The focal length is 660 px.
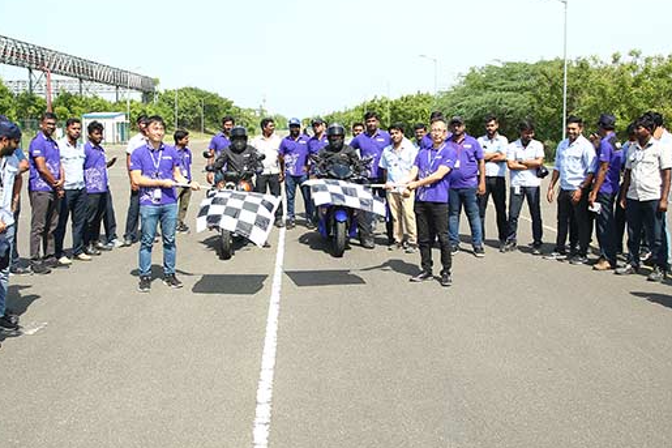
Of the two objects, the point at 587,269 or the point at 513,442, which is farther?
the point at 587,269

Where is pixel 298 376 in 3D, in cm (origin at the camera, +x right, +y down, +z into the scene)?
(-28, 111, 490)

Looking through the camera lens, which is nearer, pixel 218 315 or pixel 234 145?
pixel 218 315

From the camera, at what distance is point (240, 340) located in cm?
574

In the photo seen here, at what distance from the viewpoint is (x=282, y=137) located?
13.7m

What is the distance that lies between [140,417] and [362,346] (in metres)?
1.99

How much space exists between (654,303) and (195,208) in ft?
37.5

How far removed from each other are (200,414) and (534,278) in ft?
17.2

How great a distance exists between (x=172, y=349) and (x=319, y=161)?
5.77 meters

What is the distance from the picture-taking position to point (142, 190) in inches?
295

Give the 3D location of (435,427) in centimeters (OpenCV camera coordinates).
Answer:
(60, 123, 408)

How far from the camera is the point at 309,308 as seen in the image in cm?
676

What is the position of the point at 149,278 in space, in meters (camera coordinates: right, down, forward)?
(-2.14, 0.62, 7.63)

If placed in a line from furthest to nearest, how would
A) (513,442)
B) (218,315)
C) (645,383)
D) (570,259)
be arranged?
(570,259)
(218,315)
(645,383)
(513,442)

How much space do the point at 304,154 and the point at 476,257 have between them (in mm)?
4520

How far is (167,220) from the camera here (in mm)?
7541

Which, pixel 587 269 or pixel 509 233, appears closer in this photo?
pixel 587 269

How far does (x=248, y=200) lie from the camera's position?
8.82 metres

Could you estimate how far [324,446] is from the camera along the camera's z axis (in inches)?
152

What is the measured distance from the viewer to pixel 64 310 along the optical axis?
674 centimetres

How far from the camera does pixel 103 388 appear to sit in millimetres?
4665

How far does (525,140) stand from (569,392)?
6.64 m

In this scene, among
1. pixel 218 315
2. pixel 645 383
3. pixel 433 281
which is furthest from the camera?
pixel 433 281
